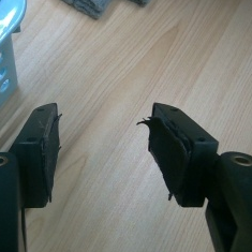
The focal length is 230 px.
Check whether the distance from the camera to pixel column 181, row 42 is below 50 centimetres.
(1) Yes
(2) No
1
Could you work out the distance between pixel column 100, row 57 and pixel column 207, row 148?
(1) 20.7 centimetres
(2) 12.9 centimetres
2
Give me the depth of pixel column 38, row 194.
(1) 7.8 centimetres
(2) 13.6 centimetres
1
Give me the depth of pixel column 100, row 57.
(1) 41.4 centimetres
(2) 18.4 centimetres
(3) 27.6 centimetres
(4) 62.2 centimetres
2
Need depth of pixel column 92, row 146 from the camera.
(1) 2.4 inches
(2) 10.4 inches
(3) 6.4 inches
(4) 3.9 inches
3
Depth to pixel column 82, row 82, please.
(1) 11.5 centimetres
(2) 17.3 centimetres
2
